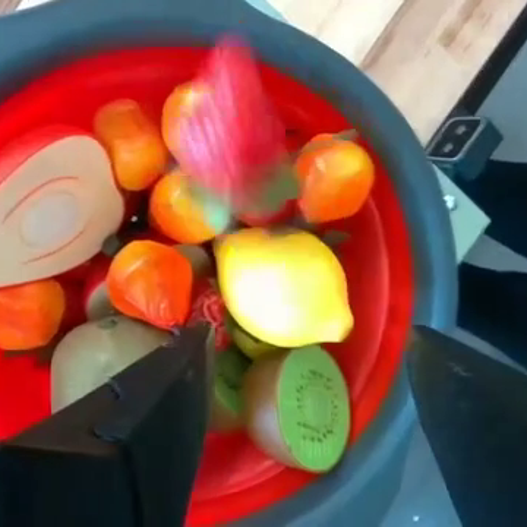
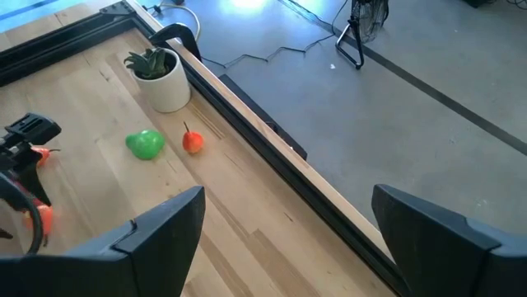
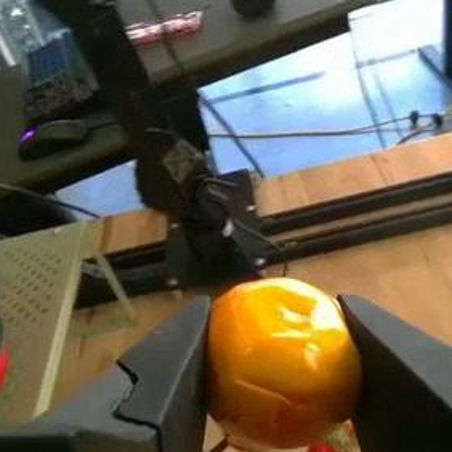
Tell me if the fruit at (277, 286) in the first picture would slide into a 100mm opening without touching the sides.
yes
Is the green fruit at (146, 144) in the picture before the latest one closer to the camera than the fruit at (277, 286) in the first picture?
no
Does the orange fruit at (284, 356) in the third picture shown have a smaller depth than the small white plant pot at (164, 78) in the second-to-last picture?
yes
